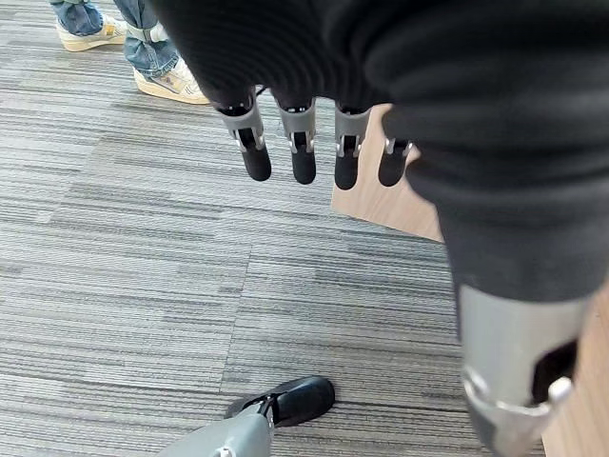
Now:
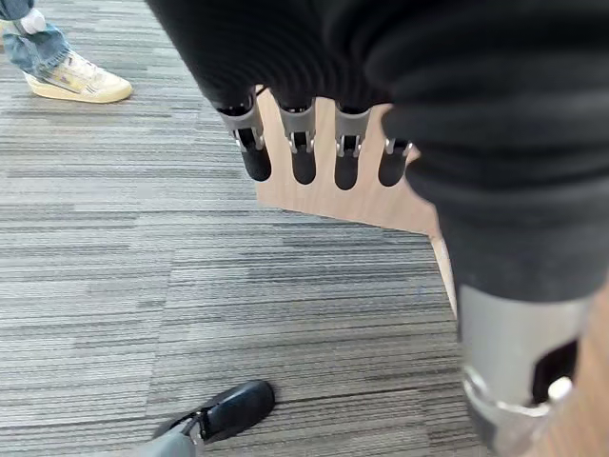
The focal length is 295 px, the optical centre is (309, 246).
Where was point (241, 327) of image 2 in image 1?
[306, 323]
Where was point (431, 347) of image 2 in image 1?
hidden
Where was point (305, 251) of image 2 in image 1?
[369, 260]
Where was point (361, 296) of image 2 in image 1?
[423, 312]
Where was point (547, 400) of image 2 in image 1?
on the gripper
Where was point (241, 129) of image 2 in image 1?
on the gripper
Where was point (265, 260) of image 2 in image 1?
[330, 263]
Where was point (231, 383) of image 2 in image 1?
[295, 374]
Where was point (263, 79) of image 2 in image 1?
on the gripper
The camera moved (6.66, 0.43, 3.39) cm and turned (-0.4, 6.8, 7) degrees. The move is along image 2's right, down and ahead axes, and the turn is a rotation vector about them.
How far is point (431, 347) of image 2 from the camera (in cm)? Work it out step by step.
In image 1: hidden, so can't triangulate
Depth ≈ 51.8 cm
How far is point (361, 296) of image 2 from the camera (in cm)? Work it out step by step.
In image 1: (423, 312)
Lens distortion: small
Without the rotation = (423, 312) rotated by (0.4, -6.8, -7) degrees = (391, 296)
Disparity in x = 391 − 361 = 30 px
Pixels from centre = 391 − 309 = 82 px
Depth = (focal length × move right − pixels from centre × move ahead) ÷ disparity = (295 × 6.66 − 82 × 3.39) ÷ 30 = (1964.7 − 277.98) ÷ 30 = 1686.72 ÷ 30 = 56.2 cm
